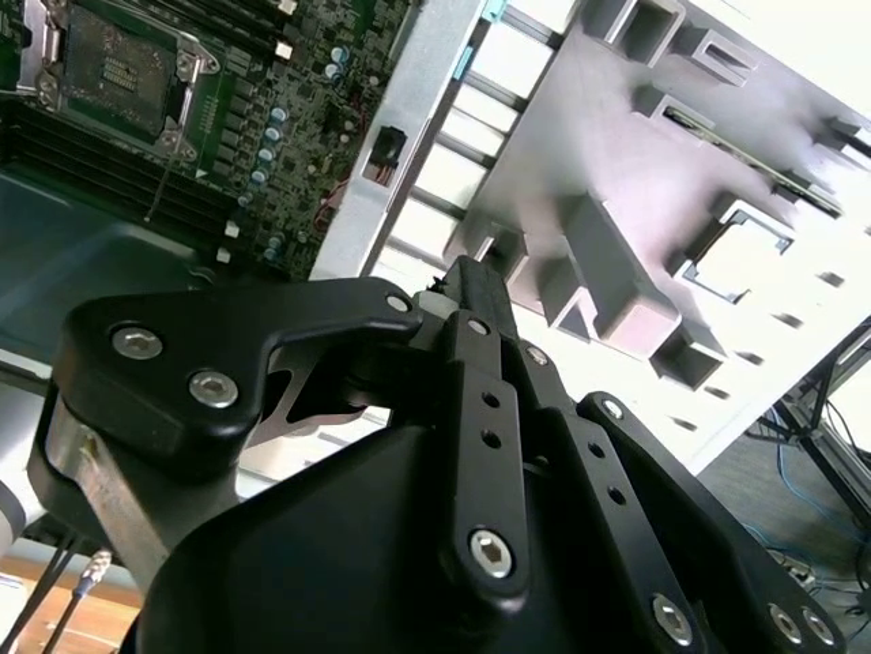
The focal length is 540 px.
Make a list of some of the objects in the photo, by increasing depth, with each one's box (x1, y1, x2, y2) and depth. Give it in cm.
1. metal server chassis: [29, 258, 845, 654]; 6.9 cm
2. black cable connector: [369, 127, 407, 169]; 18.1 cm
3. grey plastic holder: [565, 196, 680, 360]; 24.0 cm
4. grey plastic holder: [587, 0, 686, 67]; 28.6 cm
5. grey plastic holder: [678, 27, 758, 87]; 29.4 cm
6. grey plastic holder: [633, 84, 716, 147]; 31.0 cm
7. green motherboard: [0, 0, 410, 279]; 32.3 cm
8. grey plastic holder: [671, 193, 796, 304]; 34.3 cm
9. grey plastic holder: [651, 317, 728, 391]; 40.1 cm

